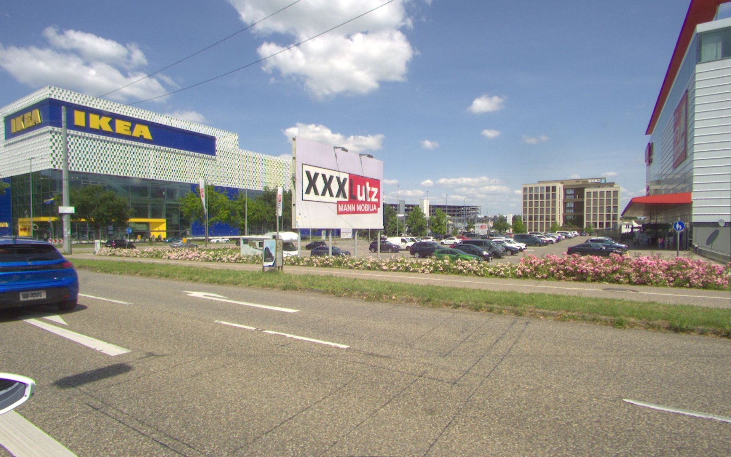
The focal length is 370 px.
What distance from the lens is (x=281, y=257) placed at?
41.5 feet

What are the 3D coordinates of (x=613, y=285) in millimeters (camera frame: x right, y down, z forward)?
(6909, 1351, 10438)

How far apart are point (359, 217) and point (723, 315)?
56.8 ft

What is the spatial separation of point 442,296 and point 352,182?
1394 centimetres

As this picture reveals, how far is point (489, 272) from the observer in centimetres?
1277

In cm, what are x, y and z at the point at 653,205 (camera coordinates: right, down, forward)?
(3656, -369, 4747)

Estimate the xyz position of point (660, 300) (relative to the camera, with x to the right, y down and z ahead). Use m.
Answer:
(6.30, 1.34, 8.00)

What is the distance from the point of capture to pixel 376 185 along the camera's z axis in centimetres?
2368

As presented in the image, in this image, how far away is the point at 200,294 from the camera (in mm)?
9715

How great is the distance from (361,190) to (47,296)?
55.9 feet

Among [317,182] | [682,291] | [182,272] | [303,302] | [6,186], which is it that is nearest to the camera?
[303,302]

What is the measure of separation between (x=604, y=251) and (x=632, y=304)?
3445 cm

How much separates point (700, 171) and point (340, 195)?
44.6m

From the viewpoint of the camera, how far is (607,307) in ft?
23.1

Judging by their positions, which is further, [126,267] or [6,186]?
[6,186]

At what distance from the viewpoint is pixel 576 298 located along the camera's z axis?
797 centimetres

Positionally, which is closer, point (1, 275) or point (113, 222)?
point (1, 275)

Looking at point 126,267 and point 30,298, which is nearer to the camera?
point 30,298

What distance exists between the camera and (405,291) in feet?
30.0

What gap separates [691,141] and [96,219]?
318 feet

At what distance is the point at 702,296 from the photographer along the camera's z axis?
868 centimetres

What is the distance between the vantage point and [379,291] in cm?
919

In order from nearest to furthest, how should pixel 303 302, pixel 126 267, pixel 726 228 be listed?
pixel 303 302
pixel 126 267
pixel 726 228
